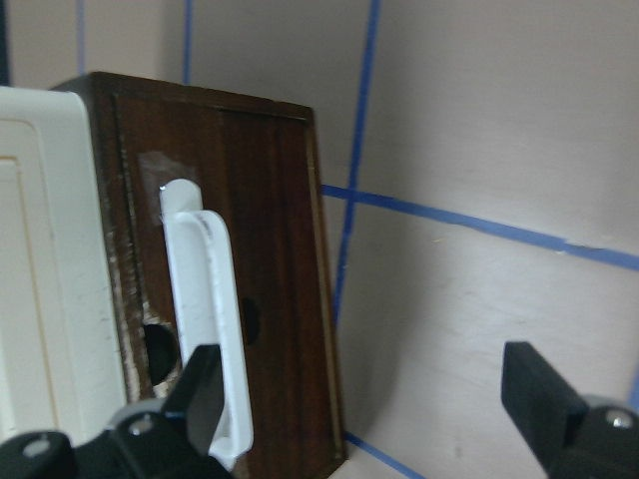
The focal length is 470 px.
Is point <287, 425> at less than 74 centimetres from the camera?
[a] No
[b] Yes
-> b
